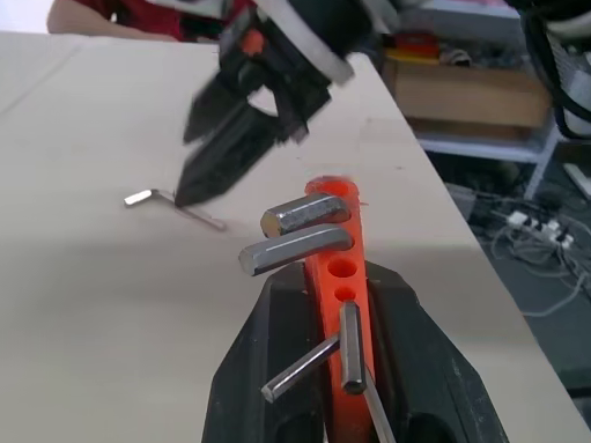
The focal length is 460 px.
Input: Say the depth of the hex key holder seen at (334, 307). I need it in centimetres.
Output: About 7.1 cm.
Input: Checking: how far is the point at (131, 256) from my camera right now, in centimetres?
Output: The depth is 25.7 cm.
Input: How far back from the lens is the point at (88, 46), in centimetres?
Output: Roughly 58.3 cm.
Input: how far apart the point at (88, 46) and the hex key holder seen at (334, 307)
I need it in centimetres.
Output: ~62.6 cm
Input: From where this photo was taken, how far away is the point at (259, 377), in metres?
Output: About 0.061 m.
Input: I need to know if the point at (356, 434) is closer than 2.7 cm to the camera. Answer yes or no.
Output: no
